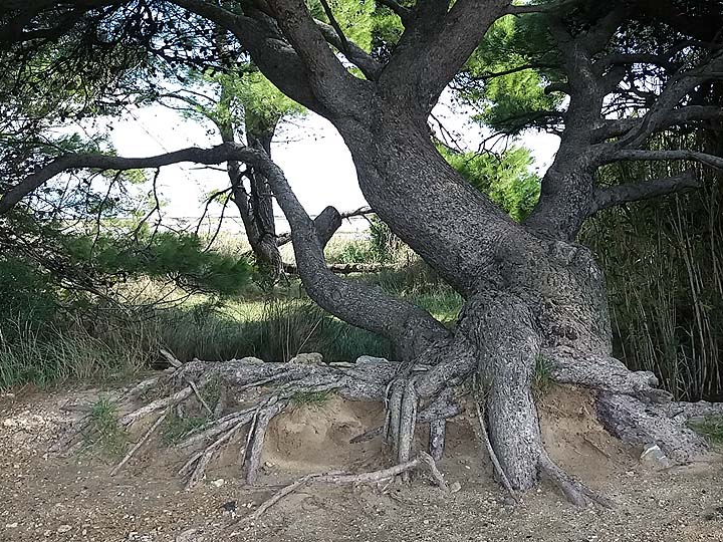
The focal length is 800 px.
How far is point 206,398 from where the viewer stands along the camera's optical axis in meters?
3.37

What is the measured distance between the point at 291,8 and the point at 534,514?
2197mm

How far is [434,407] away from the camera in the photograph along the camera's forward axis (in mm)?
3020

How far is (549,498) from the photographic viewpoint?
8.59 ft

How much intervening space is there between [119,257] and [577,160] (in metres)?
2.49

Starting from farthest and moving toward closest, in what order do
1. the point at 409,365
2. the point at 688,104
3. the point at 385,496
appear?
the point at 688,104
the point at 409,365
the point at 385,496

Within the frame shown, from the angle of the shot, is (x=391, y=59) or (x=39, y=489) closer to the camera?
(x=39, y=489)

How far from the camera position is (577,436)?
9.81ft

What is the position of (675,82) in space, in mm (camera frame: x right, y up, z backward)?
(1448, 869, -3710)

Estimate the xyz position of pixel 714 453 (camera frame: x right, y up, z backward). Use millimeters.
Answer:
(1265, -653, -2883)

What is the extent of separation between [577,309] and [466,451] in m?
0.78

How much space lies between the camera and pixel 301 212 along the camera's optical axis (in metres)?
4.24

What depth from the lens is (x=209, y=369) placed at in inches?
139

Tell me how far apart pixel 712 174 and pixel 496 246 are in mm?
1796

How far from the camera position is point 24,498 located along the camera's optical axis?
2754mm

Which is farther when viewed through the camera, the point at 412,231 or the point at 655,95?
the point at 655,95

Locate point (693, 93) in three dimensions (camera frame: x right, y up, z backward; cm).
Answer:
(193, 103, -467)

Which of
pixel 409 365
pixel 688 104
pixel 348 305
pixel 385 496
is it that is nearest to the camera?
pixel 385 496

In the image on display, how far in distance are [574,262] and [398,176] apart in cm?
85

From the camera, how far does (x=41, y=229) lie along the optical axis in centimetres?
501

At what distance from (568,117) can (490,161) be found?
178cm

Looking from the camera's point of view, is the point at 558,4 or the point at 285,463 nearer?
the point at 285,463

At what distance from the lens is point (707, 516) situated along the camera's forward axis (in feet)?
7.94
